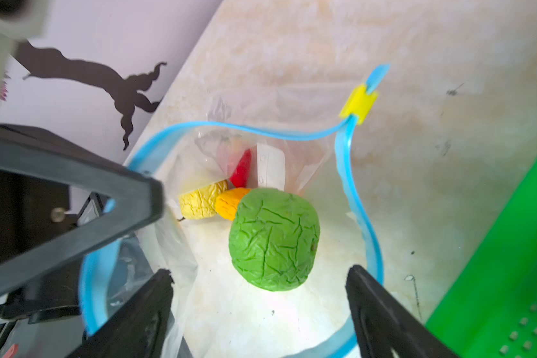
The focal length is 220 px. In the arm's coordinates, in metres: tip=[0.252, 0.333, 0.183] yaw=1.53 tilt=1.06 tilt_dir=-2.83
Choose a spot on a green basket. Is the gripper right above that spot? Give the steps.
Green basket: pixel (505, 312)
Spot straight below the gripper: (308, 277)
Offset right in the image: about 0.111 m
Offset up in the image: about -0.022 m
Image right, in the arm's axes = (cos(yaw), sin(yaw)) = (cos(1.53), sin(1.53)) = (0.041, 0.999)
Image up, in the arm's axes = (-sin(yaw), cos(yaw)) = (-0.999, 0.041)
Move = offset right * image right + offset up * image up = 0.111 * (0.041, 0.999) + (-0.022) * (-0.999, 0.041) = (0.027, 0.110) m
Target = tip + move = (0.252, 0.333) + (0.027, 0.110) = (0.279, 0.443) m
Distance to move = sqrt(0.027^2 + 0.110^2) = 0.113 m
Lined up (within 0.02 m)? 0.113 >= 0.02, so no
